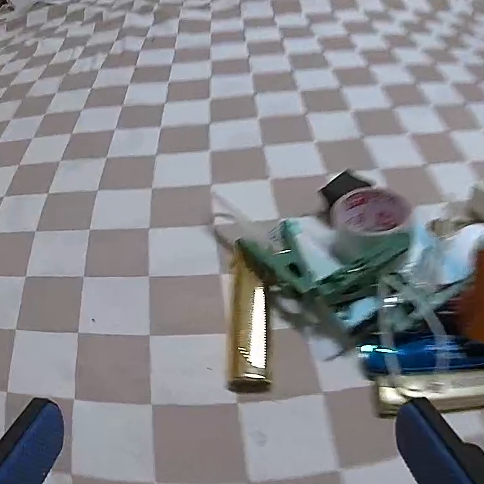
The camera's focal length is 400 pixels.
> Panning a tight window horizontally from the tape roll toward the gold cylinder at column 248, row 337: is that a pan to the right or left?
left
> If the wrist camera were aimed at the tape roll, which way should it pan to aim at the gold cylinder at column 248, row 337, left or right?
left
